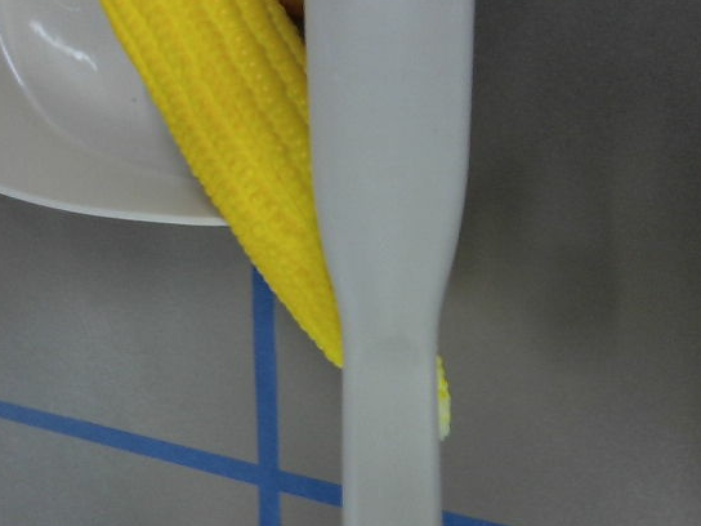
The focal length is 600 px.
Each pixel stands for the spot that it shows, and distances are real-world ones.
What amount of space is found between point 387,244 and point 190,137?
82mm

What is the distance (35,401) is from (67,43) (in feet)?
0.581

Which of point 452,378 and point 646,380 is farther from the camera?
point 452,378

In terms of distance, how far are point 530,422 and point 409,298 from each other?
0.115 meters

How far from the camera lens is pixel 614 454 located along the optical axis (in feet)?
0.659

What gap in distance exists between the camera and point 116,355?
0.274 metres

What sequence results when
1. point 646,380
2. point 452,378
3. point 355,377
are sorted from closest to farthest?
point 355,377
point 646,380
point 452,378

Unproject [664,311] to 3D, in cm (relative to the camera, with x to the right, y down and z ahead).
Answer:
(9.7, 1.5, 18.6)

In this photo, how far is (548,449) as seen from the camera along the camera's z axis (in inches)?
8.21

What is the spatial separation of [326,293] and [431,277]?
4.2 centimetres

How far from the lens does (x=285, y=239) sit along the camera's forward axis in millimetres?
159

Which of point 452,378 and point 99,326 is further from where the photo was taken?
point 99,326

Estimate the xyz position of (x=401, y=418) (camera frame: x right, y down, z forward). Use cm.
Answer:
(1.0, 3.1, 12.1)

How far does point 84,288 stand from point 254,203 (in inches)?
5.89

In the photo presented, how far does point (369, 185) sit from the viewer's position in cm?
11.5

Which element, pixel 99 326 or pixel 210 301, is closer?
pixel 210 301

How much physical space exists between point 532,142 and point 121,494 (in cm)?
25.0

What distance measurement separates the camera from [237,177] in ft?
0.534

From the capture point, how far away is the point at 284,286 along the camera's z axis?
162 mm

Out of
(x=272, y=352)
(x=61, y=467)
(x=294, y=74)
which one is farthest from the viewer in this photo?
(x=61, y=467)

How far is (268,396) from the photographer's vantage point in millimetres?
248

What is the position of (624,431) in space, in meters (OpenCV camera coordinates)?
(0.090, 0.055, 0.198)

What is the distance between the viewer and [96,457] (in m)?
0.293
